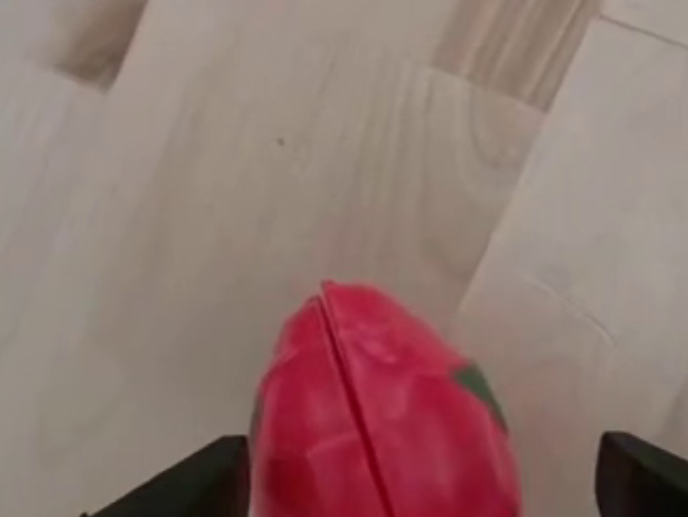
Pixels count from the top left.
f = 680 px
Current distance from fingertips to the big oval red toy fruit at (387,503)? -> Close to 0.4 inches.
